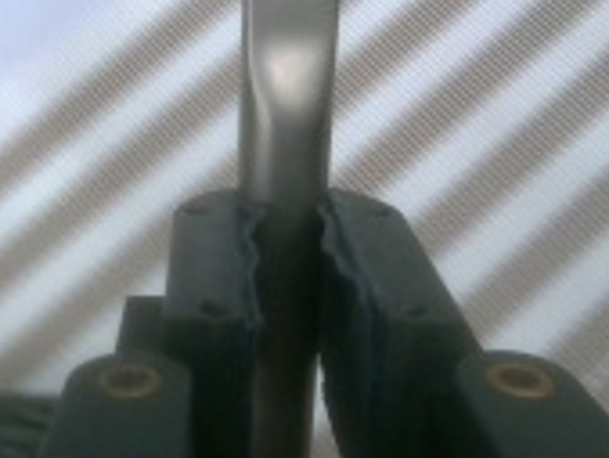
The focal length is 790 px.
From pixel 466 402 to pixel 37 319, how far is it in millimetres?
157

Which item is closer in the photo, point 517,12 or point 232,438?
point 232,438

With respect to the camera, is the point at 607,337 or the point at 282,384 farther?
the point at 607,337

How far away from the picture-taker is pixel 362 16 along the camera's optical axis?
0.22 metres

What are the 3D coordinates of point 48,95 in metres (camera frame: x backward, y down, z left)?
(-0.215, -0.038, 0.073)

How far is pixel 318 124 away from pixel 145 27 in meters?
0.15

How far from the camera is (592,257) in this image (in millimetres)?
205

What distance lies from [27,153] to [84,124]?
0.02m

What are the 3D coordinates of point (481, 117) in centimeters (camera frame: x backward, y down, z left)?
(-21.3, -3.0, -4.6)

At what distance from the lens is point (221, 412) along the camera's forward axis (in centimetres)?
7.2

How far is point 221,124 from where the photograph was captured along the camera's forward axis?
8.39 inches

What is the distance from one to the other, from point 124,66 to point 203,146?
34 millimetres

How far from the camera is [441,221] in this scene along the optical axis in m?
0.21

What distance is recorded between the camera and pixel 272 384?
92 mm

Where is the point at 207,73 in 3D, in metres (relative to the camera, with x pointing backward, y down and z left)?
(-0.216, -0.043, 0.028)

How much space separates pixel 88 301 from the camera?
0.20 metres

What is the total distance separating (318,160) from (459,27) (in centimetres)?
14.9

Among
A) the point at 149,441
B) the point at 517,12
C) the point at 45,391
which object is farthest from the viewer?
the point at 517,12

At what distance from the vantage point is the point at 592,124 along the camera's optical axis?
0.21 metres

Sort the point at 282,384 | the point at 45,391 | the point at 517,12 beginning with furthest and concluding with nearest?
the point at 517,12
the point at 45,391
the point at 282,384

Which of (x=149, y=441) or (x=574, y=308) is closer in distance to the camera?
(x=149, y=441)

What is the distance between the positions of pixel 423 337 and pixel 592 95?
0.526ft

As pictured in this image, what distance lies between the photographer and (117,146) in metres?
0.21
